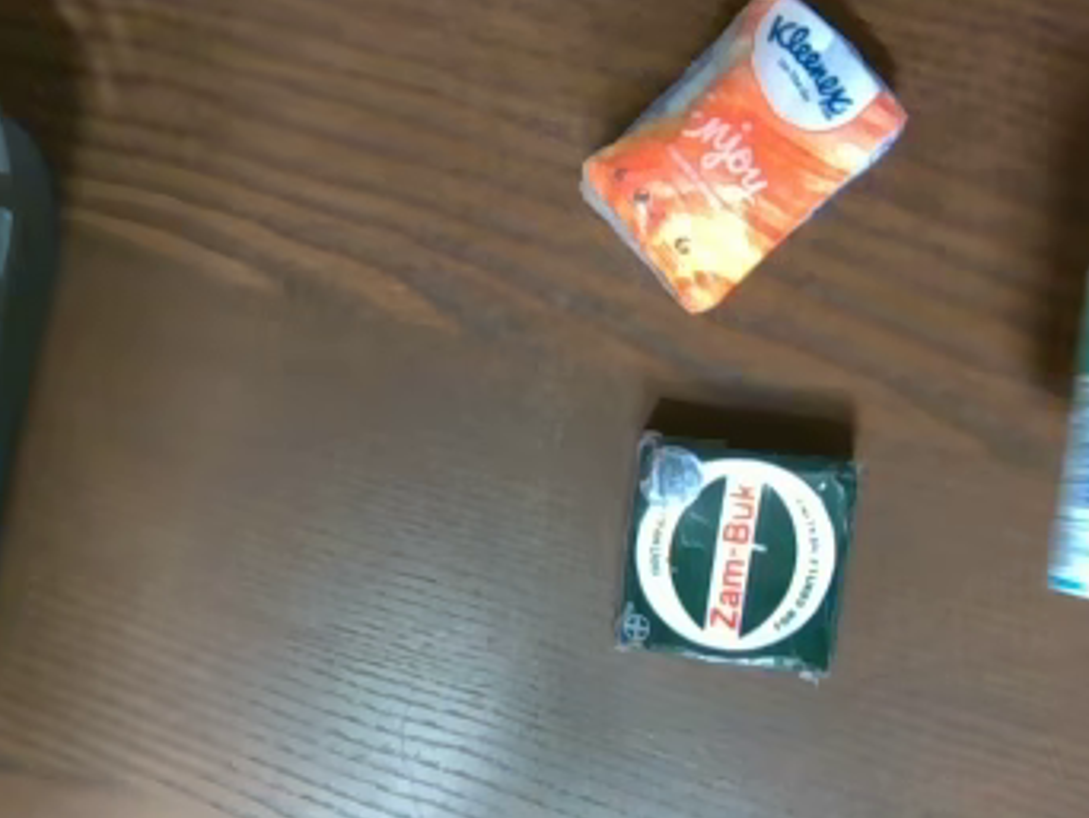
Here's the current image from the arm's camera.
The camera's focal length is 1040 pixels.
Is the small green Zam-Buk box near column 743, row 517 too wide to fit in a gripper that opens to 1.7 in?
Answer: yes
hey, quick one: which side does the small green Zam-Buk box near column 743, row 517 need to scoot toward to be centred horizontally in the picture?
Answer: left
Would a 1 in gap between the fingers be wide enough for the orange Kleenex tissue pack?
Answer: no
As the camera sees it, how much left or right, up or down, and forward or back does the orange Kleenex tissue pack near column 772, row 125 need to travel to get to the small green Zam-Buk box near column 743, row 517?
Answer: 0.0 in left, 4.0 in down and 0.9 in forward
